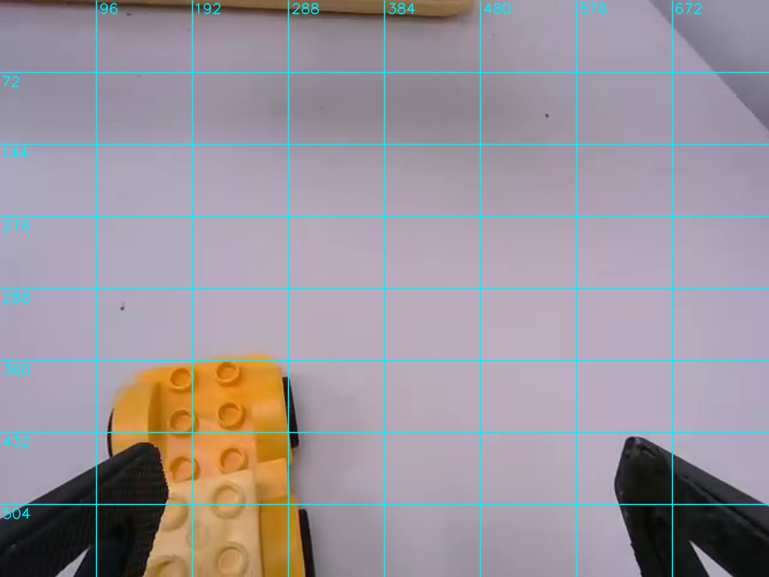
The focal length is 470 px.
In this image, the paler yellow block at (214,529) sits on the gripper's left.
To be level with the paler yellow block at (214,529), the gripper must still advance 2.0 cm.
